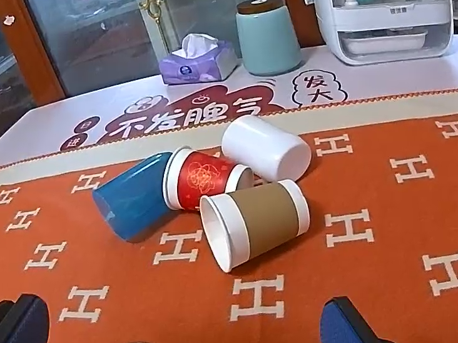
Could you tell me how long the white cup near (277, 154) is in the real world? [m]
0.106 m
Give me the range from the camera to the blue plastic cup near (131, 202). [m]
0.408 m
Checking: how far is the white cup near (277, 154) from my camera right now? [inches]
15.6 in
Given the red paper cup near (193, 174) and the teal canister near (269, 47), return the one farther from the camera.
The teal canister
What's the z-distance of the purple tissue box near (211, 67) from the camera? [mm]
723 mm
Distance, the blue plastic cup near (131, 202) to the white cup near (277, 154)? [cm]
16.3 cm
